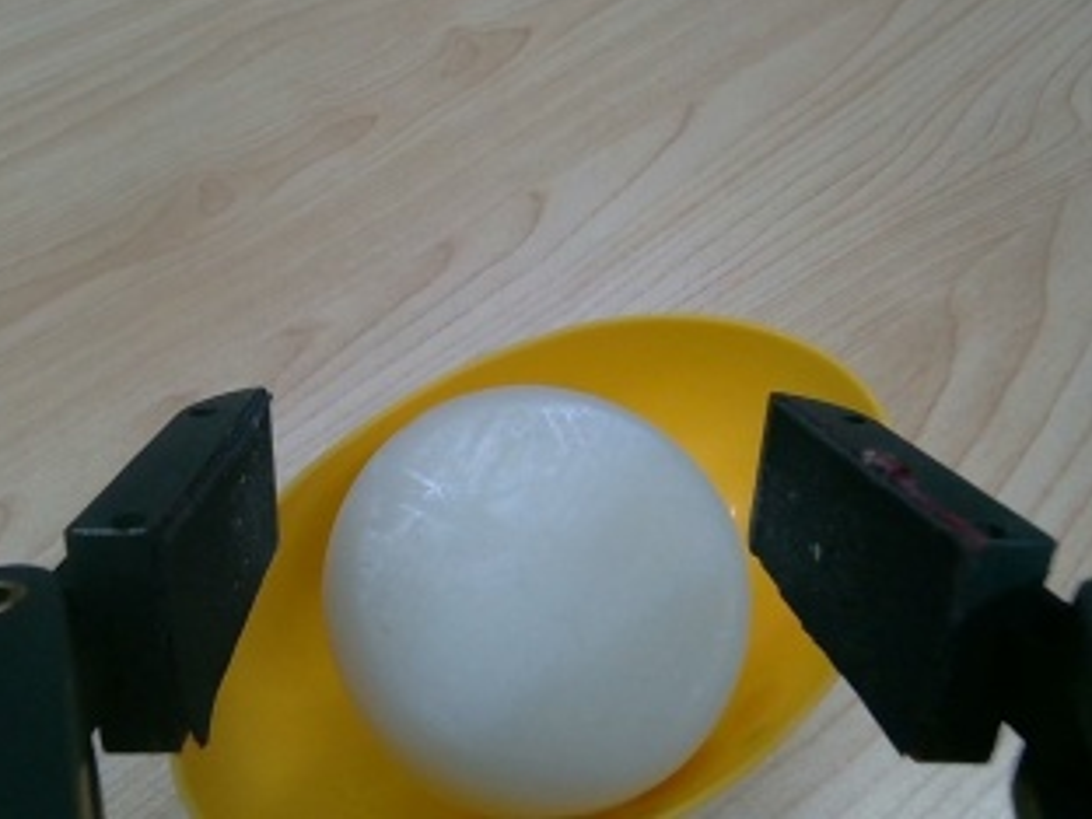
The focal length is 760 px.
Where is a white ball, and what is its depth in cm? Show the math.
Position in the image: (537, 600)
Edges: (327, 602), (747, 602)
Size in pixels = 747 - 327 = 420 px
Actual size: about 6.1 cm
Depth = focal length * actual size / size in pixels = 760 * 6.1 / 420 = 11.0 cm
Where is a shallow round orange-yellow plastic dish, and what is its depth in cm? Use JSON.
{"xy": [295, 757], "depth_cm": 12.0}
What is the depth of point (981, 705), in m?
0.070
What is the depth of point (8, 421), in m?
0.193
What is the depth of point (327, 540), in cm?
12.8
